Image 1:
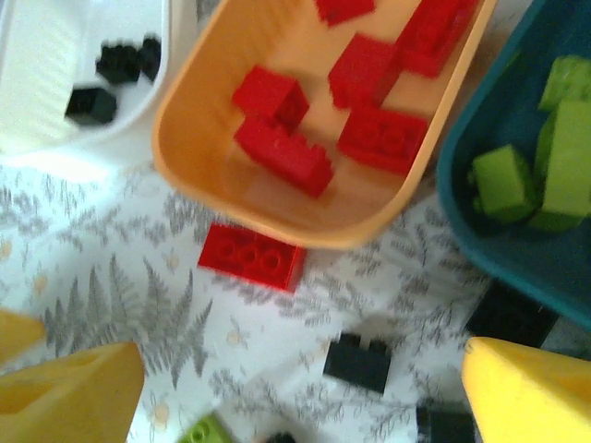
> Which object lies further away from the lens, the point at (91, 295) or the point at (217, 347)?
The point at (91, 295).
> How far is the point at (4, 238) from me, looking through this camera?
32.0 centimeters.
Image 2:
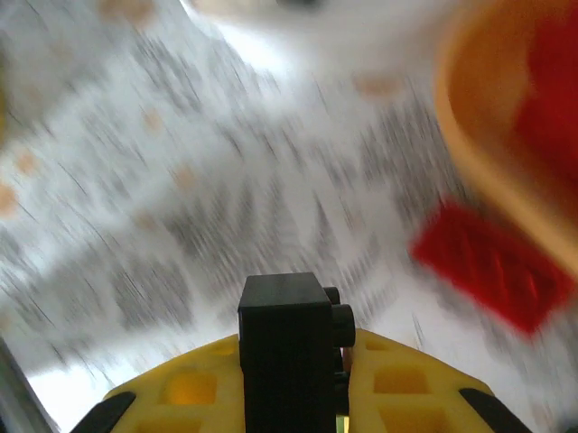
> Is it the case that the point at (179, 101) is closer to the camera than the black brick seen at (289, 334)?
No.
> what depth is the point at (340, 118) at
21.9 centimeters.
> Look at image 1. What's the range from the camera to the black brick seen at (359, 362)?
18.1 centimeters.
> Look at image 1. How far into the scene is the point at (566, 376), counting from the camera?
7.0 centimeters.
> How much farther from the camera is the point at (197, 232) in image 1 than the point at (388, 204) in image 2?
6.6 centimeters.
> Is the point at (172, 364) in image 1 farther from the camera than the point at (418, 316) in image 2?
Yes.
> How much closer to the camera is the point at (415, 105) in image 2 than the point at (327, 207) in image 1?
3.5 centimeters.
